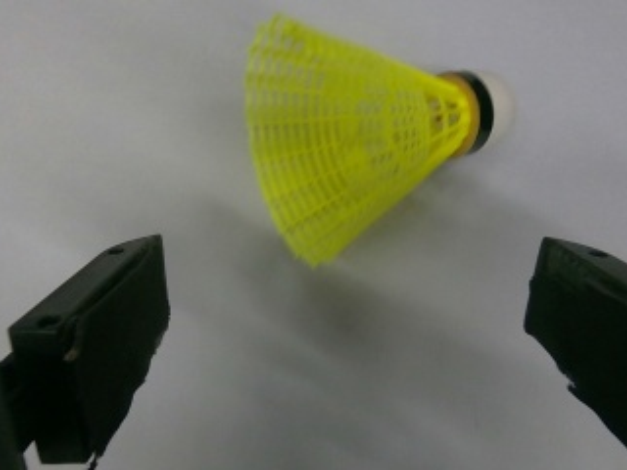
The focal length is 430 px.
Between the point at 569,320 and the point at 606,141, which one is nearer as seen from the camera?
the point at 569,320

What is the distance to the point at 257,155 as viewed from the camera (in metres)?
0.142

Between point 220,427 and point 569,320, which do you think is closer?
point 569,320

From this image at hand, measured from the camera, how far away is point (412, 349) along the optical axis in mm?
144

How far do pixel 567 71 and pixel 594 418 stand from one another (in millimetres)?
123

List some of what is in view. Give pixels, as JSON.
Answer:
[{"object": "shuttlecock", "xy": [359, 134]}]

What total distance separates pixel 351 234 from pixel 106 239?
0.264 ft

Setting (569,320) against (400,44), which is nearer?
(569,320)

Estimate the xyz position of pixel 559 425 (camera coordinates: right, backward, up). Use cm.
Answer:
(8.4, -14.7, -6.6)

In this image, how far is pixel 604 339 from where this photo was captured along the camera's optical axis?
7.5cm

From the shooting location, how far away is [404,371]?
0.472ft

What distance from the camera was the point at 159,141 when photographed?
0.462 feet

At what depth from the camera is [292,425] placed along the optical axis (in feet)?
0.458

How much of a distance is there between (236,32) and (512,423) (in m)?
0.164

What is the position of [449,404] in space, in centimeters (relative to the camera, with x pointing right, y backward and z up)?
(4.6, -14.4, -5.7)

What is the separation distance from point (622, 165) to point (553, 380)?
81mm

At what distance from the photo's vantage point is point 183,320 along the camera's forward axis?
13.8 cm

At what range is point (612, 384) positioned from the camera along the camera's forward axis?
74mm
